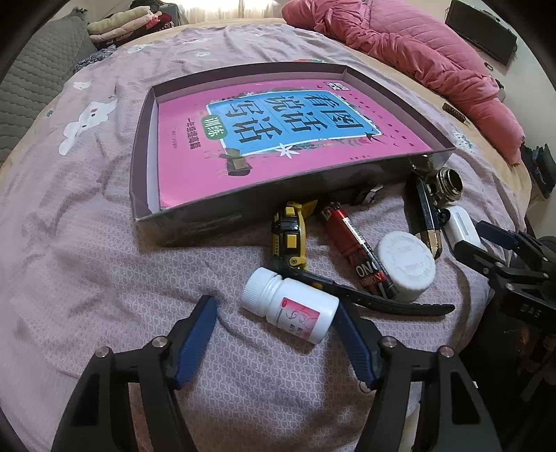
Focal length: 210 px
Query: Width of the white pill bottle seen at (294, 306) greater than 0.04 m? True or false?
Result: false
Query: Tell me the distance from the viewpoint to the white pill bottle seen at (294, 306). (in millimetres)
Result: about 95 mm
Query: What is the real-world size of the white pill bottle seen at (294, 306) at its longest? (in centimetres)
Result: about 4.5 cm
